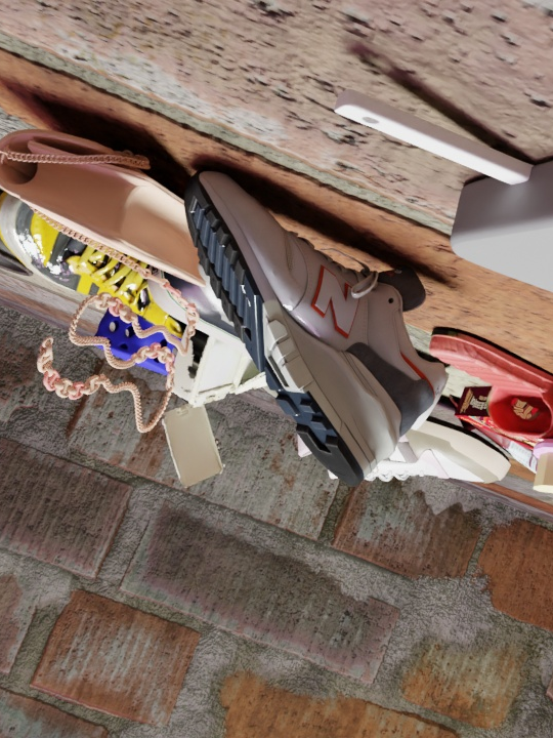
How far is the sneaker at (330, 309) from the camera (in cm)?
66.9
